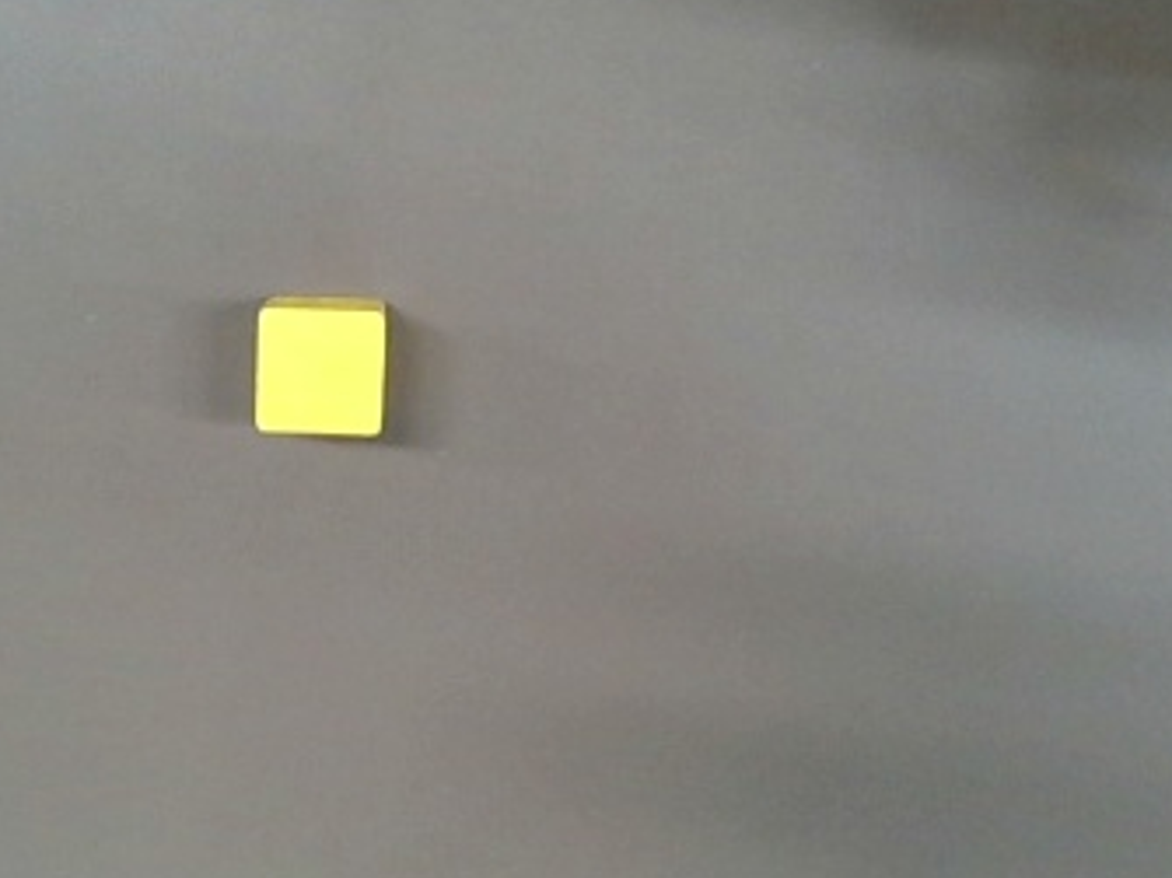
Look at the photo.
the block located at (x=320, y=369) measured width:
0.054 metres
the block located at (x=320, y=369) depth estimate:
0.530 metres
